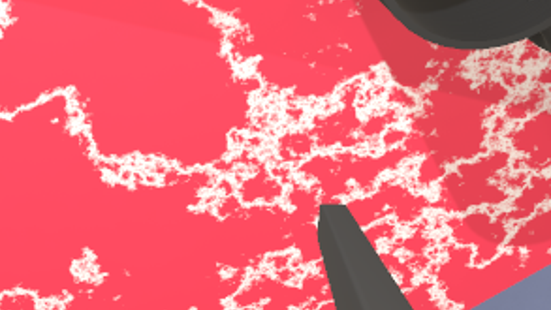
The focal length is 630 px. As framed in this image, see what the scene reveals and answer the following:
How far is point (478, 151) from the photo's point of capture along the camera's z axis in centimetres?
37.1

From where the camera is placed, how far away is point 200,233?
1.226ft

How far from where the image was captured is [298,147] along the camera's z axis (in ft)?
1.152

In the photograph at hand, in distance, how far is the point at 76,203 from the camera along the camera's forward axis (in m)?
0.349

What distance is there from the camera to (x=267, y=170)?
35.6 centimetres
